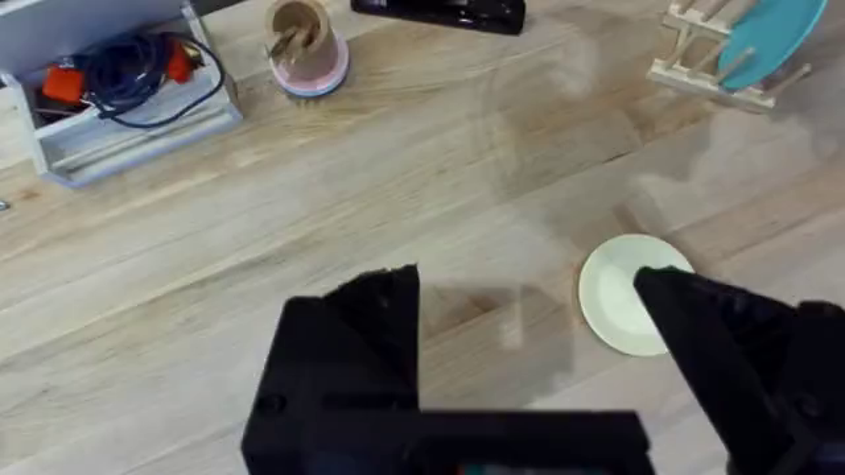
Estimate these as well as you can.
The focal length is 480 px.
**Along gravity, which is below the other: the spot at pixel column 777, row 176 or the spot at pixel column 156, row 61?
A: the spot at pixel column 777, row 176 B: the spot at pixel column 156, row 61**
A

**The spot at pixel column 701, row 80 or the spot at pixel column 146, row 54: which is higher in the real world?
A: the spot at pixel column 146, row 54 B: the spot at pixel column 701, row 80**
A

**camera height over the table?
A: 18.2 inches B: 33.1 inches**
A

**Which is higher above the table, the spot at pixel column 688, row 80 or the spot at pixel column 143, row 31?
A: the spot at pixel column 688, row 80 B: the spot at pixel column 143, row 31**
B

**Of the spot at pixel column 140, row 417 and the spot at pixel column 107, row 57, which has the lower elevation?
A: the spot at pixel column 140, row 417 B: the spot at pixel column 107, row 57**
A

